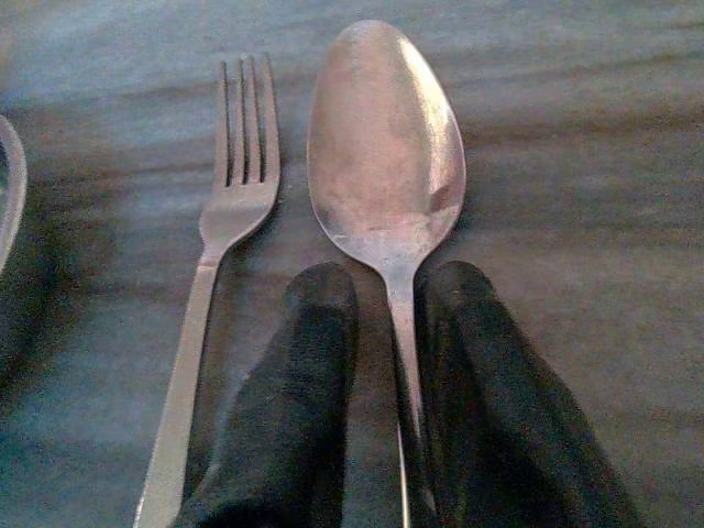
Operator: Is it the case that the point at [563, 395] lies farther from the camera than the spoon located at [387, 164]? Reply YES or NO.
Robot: NO
